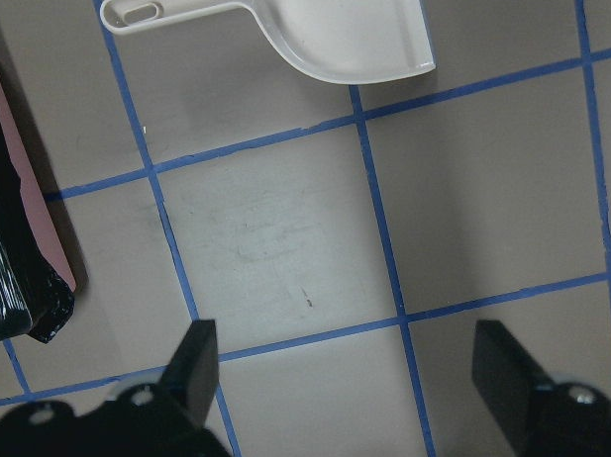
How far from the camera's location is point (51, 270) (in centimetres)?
48.5

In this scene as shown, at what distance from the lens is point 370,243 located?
0.51m

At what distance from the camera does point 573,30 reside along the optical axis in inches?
18.64

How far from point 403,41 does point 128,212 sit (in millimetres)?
353

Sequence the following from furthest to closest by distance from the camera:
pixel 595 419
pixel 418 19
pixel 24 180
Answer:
pixel 24 180 > pixel 418 19 > pixel 595 419

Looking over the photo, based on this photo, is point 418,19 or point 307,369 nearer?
point 418,19

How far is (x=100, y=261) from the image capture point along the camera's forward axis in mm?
533

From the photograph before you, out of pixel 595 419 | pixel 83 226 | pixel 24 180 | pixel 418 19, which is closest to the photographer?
pixel 595 419

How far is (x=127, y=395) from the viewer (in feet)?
0.32

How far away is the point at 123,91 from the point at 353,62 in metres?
0.25

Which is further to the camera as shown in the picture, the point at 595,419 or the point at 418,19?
the point at 418,19

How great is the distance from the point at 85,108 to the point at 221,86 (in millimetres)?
155

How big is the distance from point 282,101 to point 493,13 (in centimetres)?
23.9

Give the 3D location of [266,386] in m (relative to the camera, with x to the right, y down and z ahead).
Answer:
(-0.045, 0.186, 0.539)

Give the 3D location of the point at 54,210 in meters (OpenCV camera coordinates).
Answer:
(-0.287, -0.021, 0.527)

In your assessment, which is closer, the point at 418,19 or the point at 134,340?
the point at 418,19

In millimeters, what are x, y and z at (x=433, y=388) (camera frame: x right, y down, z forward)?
(148, 185, 528)

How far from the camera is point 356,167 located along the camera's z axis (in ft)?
1.65

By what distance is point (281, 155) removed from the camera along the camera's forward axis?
19.97 inches

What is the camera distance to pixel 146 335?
1.773 feet

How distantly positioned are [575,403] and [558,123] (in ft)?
1.53

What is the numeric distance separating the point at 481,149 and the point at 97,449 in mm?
482

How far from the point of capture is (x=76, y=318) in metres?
0.54
